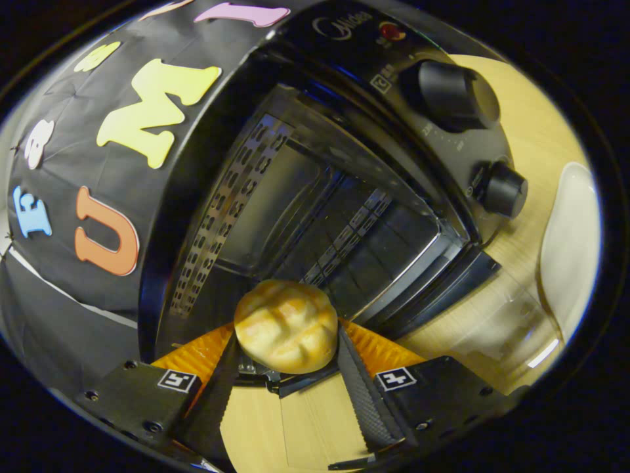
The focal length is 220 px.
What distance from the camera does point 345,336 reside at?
10.8 centimetres

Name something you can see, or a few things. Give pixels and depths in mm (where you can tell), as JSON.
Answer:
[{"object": "wire rack", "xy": [349, 230]}, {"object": "white plate", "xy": [569, 244]}, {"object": "small red lamp", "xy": [388, 30]}, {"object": "electric oven", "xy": [323, 217]}, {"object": "bread roll", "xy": [285, 325], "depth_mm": 105}, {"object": "counter", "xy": [526, 132]}]

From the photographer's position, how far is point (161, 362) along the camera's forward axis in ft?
0.19

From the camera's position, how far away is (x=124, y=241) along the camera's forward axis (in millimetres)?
432

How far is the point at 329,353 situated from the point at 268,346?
0.04m

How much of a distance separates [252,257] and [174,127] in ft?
1.41

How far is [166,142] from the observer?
0.37 m

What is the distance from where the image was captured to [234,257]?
0.45 m

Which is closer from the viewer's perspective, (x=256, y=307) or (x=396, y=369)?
(x=396, y=369)

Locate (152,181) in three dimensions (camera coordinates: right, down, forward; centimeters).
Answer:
(-40.2, -16.4, 39.3)

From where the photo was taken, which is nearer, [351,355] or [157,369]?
[157,369]

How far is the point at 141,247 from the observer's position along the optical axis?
0.47 metres

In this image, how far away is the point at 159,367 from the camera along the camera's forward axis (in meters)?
0.05

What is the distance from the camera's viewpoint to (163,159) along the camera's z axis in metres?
0.39

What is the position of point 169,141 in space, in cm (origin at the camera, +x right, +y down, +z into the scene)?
(-34.7, -27.5, 37.4)

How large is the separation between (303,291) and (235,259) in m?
0.37

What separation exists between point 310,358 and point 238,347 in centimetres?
4.4

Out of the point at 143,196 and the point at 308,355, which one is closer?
the point at 308,355
